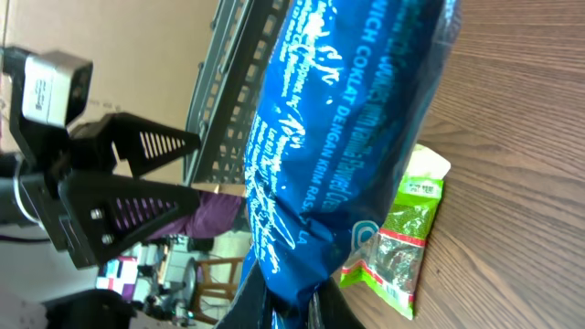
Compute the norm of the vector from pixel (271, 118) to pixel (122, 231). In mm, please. 185 mm.
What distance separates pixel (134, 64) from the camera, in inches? 33.2 in.
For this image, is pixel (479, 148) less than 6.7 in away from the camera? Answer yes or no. No.
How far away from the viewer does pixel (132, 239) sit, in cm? 20.4 cm.
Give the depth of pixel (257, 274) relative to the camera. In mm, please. 79 mm.
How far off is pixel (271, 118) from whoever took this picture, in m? 0.066 m.
